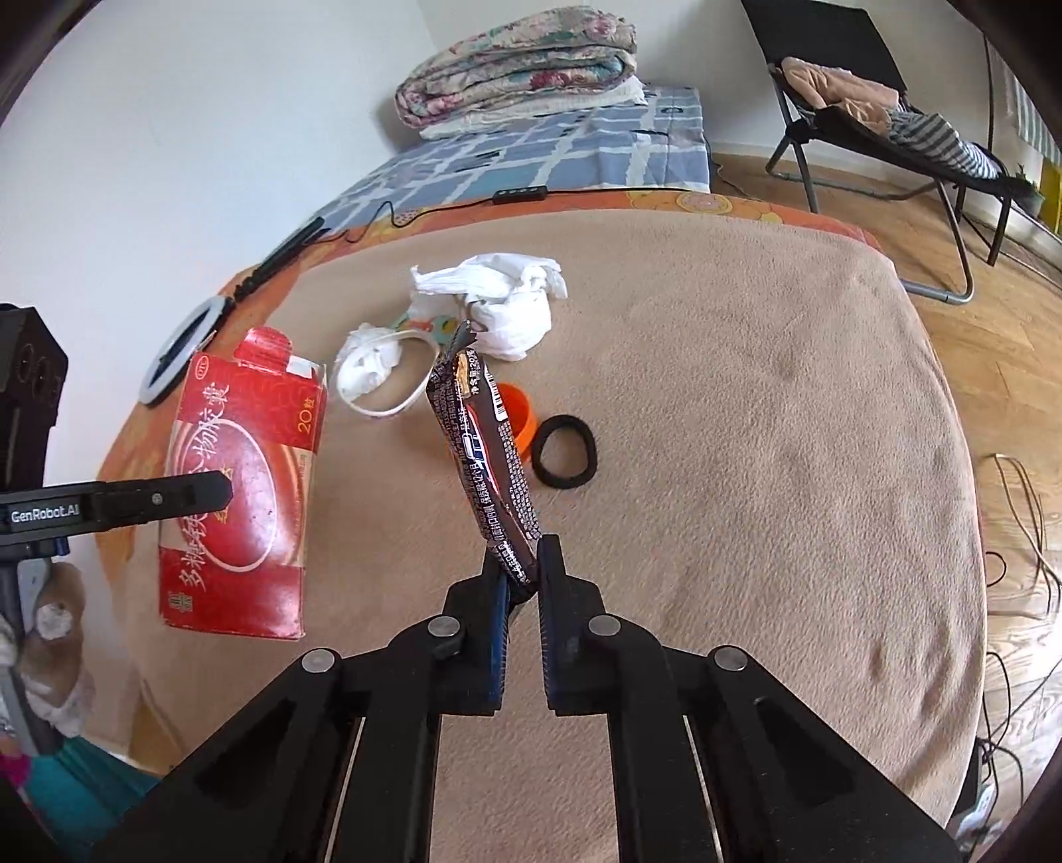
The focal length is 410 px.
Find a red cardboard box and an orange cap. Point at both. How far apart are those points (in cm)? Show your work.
Red cardboard box: at (249, 415), depth ≈ 16.8 cm
Orange cap: at (518, 405), depth ≈ 19.9 cm
Difference across the image ≈ 13.2 cm
Depth difference = 19.9 - 16.8 = 3.1 cm
Total distance = √(difference across the image² + depth difference²) = √(13.2² + 3.1²) = 13.6 cm
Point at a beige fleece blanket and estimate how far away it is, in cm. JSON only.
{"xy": [780, 498], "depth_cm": 15.9}
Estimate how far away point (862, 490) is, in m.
0.147
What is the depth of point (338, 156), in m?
0.895
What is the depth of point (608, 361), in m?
0.228
